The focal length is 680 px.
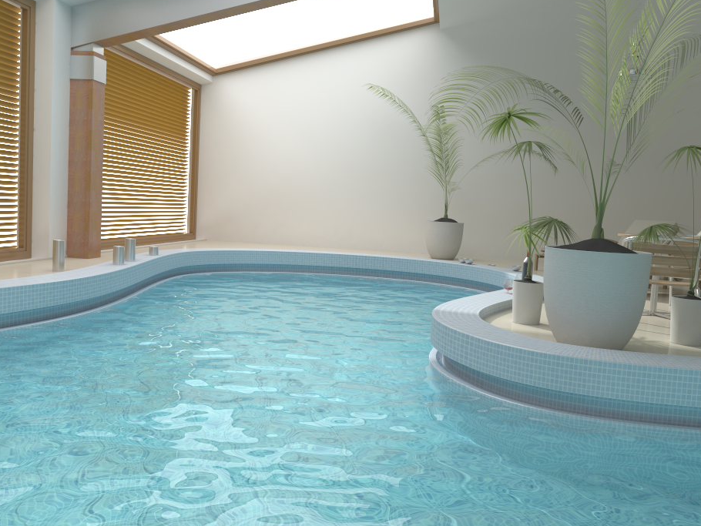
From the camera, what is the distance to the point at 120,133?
35.4 ft

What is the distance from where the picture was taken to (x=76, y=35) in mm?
8312

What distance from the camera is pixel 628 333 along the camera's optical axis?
426cm

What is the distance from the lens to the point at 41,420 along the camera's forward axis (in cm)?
327

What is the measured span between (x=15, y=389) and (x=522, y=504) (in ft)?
9.01

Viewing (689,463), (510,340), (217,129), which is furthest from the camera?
(217,129)

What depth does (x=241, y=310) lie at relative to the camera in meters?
6.79

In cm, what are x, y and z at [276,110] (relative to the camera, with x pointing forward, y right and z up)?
(1306, -141, 292)

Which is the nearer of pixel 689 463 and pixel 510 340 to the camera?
pixel 689 463

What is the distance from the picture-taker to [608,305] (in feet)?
13.6

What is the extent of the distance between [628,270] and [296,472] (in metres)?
2.45

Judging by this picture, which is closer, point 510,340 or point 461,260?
point 510,340

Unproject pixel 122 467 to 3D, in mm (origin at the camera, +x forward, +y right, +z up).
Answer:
(2758, -916, -825)

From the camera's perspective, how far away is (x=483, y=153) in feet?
41.2

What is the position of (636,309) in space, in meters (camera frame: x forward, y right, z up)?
(4.21, 1.77, -0.29)

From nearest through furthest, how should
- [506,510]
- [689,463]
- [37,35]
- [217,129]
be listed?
[506,510], [689,463], [37,35], [217,129]

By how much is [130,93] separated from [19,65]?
2.93 meters

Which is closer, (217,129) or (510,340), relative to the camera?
(510,340)

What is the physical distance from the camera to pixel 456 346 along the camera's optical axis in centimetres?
443

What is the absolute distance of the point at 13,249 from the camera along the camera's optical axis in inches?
310

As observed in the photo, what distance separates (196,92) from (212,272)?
4.68 meters

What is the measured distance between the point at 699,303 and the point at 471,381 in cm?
170

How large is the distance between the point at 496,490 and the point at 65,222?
7223 millimetres
